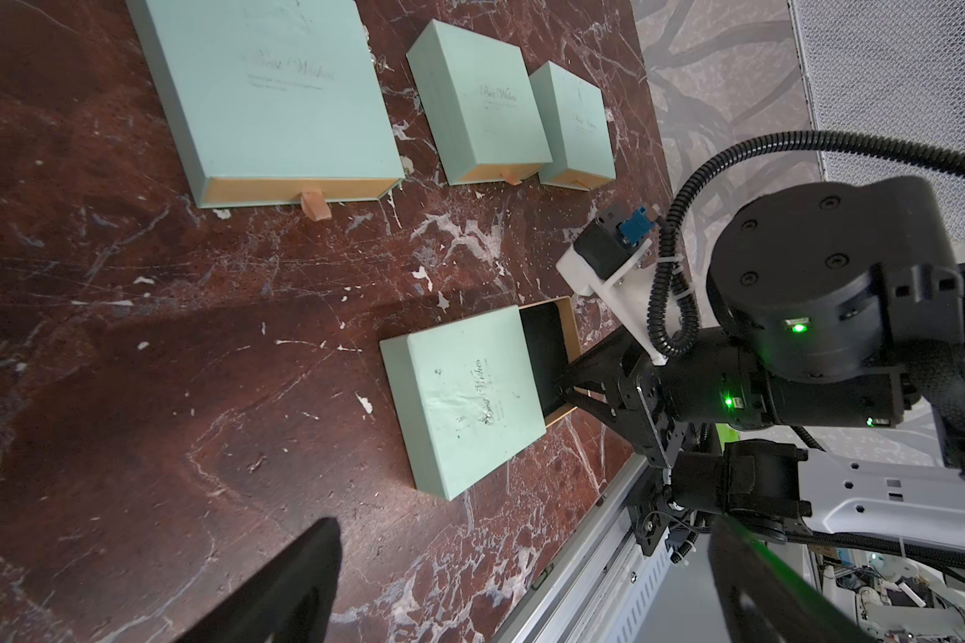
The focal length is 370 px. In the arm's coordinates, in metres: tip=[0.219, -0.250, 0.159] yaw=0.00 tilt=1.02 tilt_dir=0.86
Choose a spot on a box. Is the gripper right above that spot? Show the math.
Box: at (469, 69)
Going straight down, the gripper lands at: (320, 479)
Error right in the picture ~ 0.053 m
Error up in the picture ~ 0.254 m
Picture right, in the arm's axes = (cos(yaw), sin(yaw)) = (cos(0.00), sin(0.00)) = (1.000, 0.000)
Picture up, in the arm's axes = (-sin(yaw), cos(yaw)) = (0.000, 1.000)
Move = error right * picture right + error up * picture up = 0.053 * (1.000, 0.000) + 0.254 * (0.000, 1.000) = (0.053, 0.254) m
Goal = tip + move = (0.219, -0.250) + (0.053, 0.254) = (0.272, 0.004) m
Distance to move = sqrt(0.053**2 + 0.254**2) = 0.259 m
Lined up (within 0.02 m)? 0.259 >= 0.02, so no
